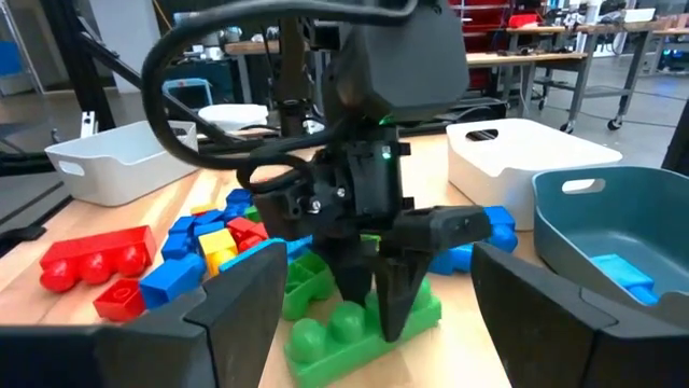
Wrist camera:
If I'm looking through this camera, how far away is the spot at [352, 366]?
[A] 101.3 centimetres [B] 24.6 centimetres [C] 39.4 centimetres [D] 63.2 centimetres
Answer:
[B]
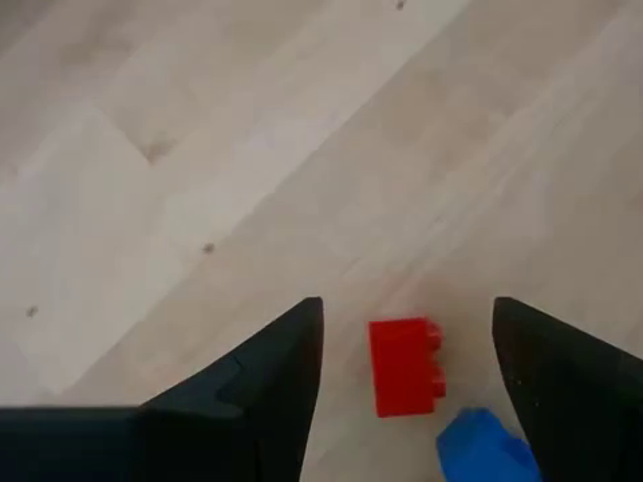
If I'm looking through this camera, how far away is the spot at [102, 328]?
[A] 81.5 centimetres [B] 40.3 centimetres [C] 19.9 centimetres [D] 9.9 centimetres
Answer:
[C]
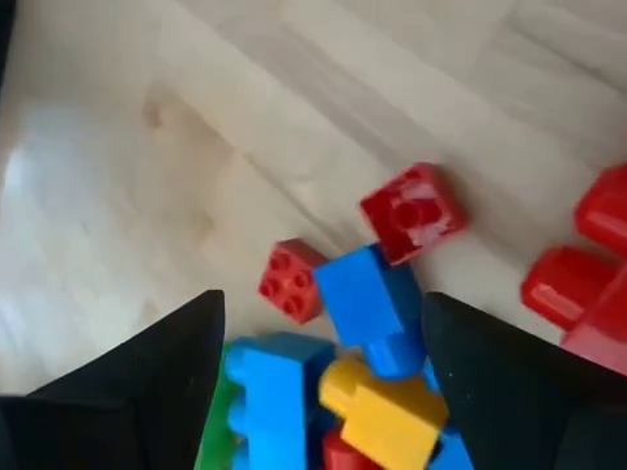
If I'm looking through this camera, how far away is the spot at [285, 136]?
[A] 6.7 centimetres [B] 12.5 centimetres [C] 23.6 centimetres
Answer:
[C]
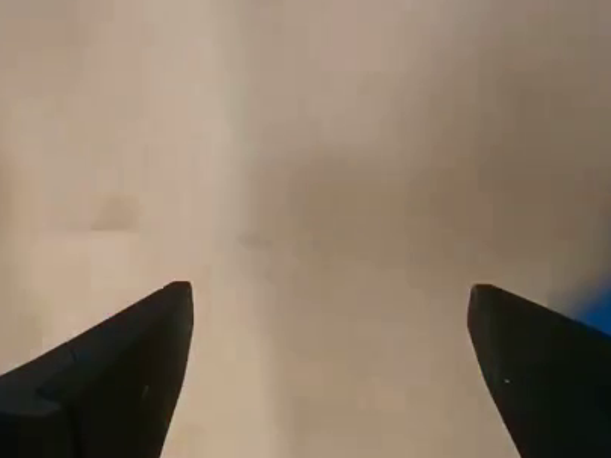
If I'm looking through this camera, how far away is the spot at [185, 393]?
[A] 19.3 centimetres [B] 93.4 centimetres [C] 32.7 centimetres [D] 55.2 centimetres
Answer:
[A]
